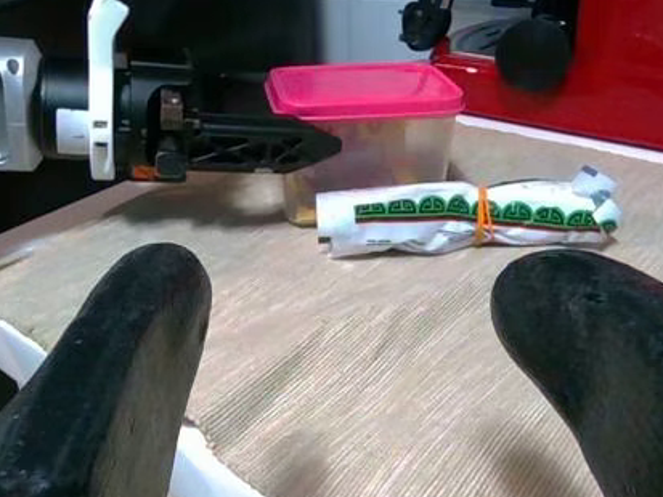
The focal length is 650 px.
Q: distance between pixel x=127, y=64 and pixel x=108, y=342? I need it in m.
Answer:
0.238
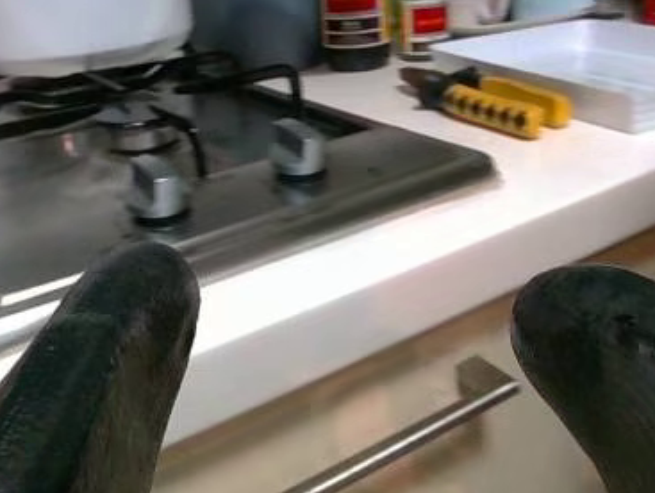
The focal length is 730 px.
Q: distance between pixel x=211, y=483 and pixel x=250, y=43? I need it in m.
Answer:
0.474
